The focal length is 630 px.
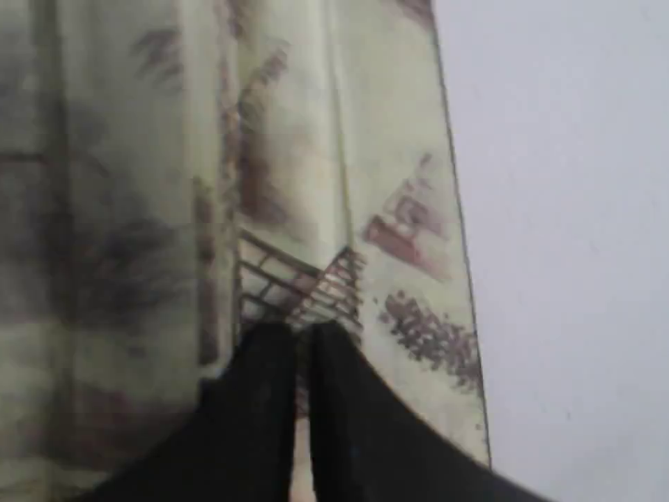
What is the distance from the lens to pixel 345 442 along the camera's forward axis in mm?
75

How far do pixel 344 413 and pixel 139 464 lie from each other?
0.026m

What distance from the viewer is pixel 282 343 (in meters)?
0.105

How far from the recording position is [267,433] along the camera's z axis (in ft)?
0.253

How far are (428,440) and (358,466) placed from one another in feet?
0.038

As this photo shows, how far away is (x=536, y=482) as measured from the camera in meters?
0.155

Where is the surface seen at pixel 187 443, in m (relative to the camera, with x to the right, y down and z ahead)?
(-0.017, 0.022, 0.073)

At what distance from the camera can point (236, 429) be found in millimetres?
77

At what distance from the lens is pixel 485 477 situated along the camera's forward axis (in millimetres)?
67

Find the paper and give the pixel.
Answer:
[125,210]

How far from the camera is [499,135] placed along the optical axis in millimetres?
117

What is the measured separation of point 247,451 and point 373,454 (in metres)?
0.014

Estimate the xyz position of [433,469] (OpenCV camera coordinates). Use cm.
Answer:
(1.0, 2.3, 6.8)

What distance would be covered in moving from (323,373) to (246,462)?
0.029 m

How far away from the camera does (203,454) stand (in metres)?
0.070
